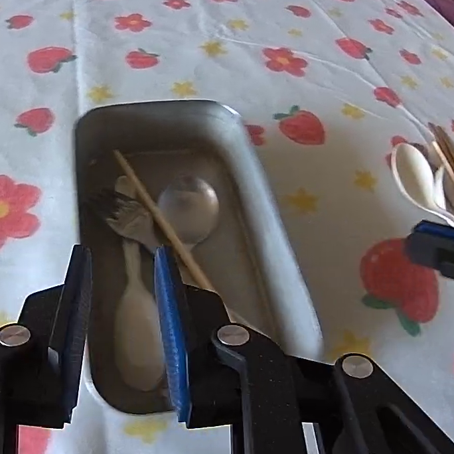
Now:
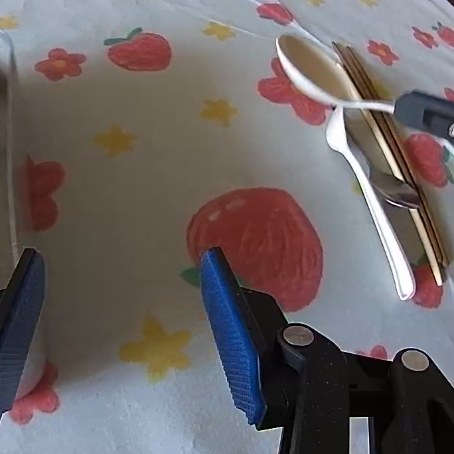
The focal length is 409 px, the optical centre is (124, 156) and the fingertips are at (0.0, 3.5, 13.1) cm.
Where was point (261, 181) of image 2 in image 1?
[398, 234]
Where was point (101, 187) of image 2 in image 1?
[302, 237]
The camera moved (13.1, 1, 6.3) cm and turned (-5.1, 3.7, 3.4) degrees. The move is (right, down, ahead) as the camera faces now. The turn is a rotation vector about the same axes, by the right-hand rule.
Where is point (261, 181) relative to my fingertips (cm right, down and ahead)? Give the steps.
In image 1: (398, 234)
Lens distortion: too large to triangulate
Depth ≈ 23.6 cm
Right of the camera ≈ 8.2 cm
Down from the camera ≈ 1.5 cm
Offset = (right, down, depth) - fingertips = (8.2, 1.5, 23.6) - (0.0, 3.5, 13.1) = (8.2, -2.0, 10.5) cm
Between the fingers? no
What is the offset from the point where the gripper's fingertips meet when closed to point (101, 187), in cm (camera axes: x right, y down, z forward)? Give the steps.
In image 1: (302, 237)
Lens distortion: too large to triangulate
Depth ≈ 23.4 cm
Right of the camera = (x - centre x) · depth / focal length = (101 - 124) · 23.4 / 409 = -1.3 cm
Down from the camera = (y - centre y) · depth / focal length = (187 - 156) · 23.4 / 409 = 1.8 cm
Offset = (right, down, depth) - fingertips = (-1.3, 1.8, 23.4) - (0.0, 3.5, 13.1) = (-1.3, -1.7, 10.3) cm
Between the fingers? no
